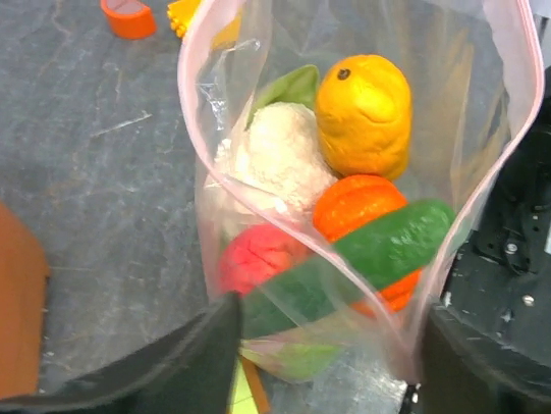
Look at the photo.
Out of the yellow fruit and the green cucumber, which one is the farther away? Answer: the yellow fruit
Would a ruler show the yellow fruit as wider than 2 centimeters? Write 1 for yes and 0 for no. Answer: 1
